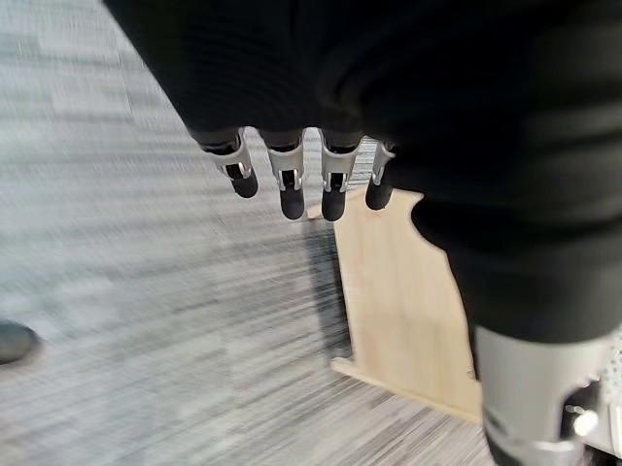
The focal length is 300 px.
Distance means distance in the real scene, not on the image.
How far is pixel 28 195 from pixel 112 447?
1.331ft

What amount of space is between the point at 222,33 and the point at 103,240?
1.765ft

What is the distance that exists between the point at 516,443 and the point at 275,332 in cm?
59.8

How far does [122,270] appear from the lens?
0.497 m

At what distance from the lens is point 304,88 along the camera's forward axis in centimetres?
6.8

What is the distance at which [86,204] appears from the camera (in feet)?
1.571

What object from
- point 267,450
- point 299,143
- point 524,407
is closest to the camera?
point 524,407

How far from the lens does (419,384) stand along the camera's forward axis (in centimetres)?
52.0

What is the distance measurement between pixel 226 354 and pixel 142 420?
16.2 centimetres

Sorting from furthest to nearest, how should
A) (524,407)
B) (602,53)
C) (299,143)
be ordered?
(299,143), (524,407), (602,53)

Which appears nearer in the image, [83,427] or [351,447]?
[83,427]

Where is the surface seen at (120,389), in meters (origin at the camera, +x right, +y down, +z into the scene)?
(-0.313, 0.223, 0.486)

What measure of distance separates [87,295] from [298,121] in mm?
533

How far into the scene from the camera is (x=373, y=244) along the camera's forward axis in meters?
0.575

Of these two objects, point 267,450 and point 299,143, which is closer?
point 299,143

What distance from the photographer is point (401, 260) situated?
0.515 metres

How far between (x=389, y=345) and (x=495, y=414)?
0.529 meters

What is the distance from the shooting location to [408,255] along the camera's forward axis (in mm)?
501

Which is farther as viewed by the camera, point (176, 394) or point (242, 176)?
point (176, 394)

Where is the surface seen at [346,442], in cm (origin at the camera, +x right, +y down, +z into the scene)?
(7.3, 47.3, 74.8)

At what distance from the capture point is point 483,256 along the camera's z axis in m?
0.064

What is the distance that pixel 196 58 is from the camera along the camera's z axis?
0.064 m

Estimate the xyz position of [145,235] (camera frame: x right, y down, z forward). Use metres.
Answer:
(-0.292, -0.026, 0.518)
